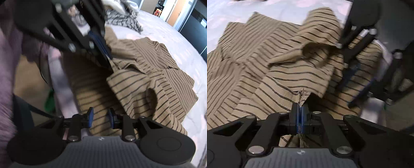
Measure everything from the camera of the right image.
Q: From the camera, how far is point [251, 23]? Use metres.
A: 0.345 m
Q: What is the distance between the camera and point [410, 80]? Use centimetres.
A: 12.7 cm
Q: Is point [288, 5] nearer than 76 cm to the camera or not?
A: yes
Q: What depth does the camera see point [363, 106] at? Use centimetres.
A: 22.5 cm
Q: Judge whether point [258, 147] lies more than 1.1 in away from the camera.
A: yes
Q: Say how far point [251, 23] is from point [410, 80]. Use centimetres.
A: 36.9 cm
